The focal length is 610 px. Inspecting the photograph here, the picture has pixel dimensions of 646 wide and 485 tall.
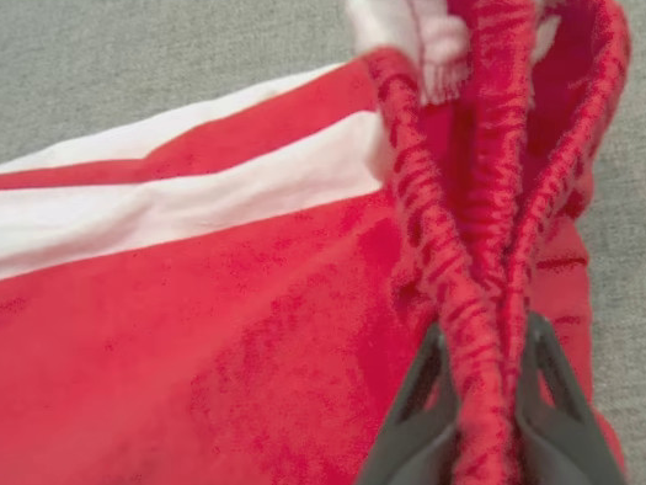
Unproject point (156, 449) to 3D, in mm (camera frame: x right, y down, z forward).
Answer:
(-37, 47, 146)

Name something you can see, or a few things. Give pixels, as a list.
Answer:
- elastic waistband [479,90]

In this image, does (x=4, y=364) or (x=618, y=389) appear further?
(x=4, y=364)

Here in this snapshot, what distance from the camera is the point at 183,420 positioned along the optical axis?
5.77 inches

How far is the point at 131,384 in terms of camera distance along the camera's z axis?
0.158 m

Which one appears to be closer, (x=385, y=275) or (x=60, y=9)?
(x=385, y=275)

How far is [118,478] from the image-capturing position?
0.147 meters

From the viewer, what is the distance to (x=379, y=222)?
5.80 inches

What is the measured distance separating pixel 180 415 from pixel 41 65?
0.484 ft

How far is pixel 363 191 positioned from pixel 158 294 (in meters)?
0.058

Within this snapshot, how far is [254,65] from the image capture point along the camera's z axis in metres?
0.198

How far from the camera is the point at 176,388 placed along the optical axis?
0.493 ft

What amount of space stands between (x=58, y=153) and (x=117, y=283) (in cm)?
5.4

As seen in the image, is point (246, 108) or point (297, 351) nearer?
point (297, 351)

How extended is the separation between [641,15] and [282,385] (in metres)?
0.135

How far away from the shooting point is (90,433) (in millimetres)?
155

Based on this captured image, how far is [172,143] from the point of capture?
183mm

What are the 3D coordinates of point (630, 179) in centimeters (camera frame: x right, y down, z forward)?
(7.4, -1.6, 13.6)
